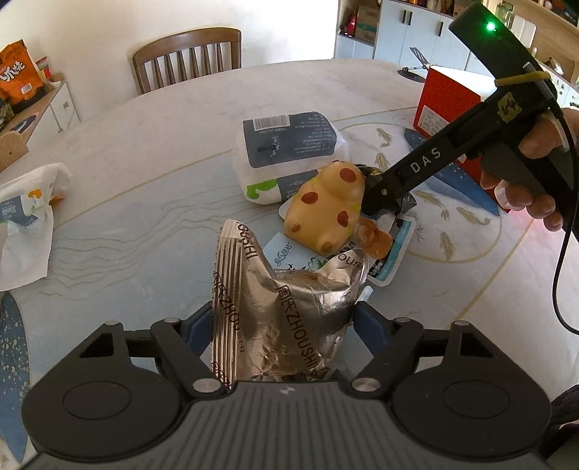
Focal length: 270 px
The depth of the red box located at (449, 105) is 29 centimeters.
Between the spot at (90, 175) and the crinkled silver foil packet located at (286, 307), the distance is 33 centimeters.
Going straight from the spotted yellow toy located at (326, 204) to the white tissue pack located at (290, 152) covers 8 centimeters.
The depth of the crinkled silver foil packet located at (286, 307) is 12 centimeters.
Given the white tissue pack located at (290, 152) and the spot at (90, 175), the farther one from the lens is the spot at (90, 175).
